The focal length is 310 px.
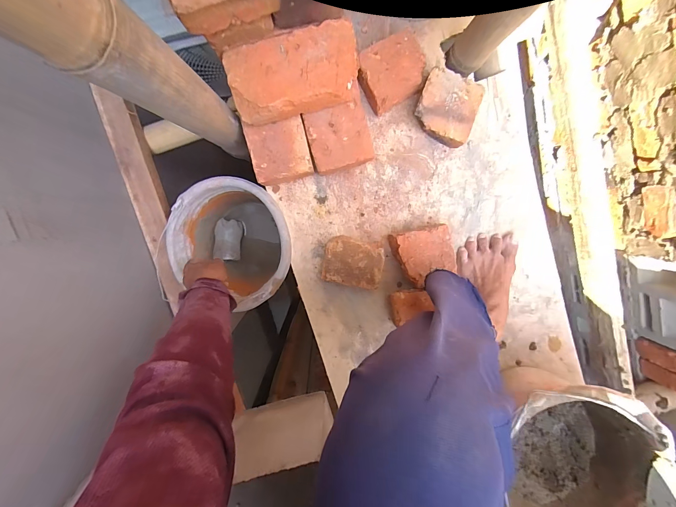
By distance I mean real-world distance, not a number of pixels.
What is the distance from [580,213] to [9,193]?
914mm

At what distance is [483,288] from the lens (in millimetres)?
532

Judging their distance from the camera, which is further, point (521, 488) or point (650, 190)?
point (650, 190)

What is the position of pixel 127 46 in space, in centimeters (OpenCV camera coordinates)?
(-15.4, -15.2, 22.5)

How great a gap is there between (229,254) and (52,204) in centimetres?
29.7

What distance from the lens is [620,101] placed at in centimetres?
59.4

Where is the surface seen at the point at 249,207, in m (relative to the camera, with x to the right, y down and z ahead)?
(-0.201, -0.104, 0.703)

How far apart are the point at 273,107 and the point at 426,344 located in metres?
0.401

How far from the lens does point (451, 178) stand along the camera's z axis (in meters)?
0.554

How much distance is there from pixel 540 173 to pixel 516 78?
44.2cm

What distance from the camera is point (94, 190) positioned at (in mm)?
519

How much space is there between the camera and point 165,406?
244 millimetres

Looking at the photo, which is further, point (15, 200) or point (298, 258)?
point (298, 258)

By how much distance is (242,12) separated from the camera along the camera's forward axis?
14.60 inches

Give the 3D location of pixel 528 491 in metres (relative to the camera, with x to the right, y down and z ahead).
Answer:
(0.314, 0.391, 0.507)

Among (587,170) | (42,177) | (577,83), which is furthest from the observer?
(577,83)

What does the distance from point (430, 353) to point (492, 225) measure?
0.447 m

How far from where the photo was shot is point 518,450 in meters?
0.547

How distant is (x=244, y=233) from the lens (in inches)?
27.76

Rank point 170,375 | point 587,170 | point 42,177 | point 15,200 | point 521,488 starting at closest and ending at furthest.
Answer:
point 170,375, point 15,200, point 42,177, point 521,488, point 587,170

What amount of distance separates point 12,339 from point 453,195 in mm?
639

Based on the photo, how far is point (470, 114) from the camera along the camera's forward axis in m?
0.496
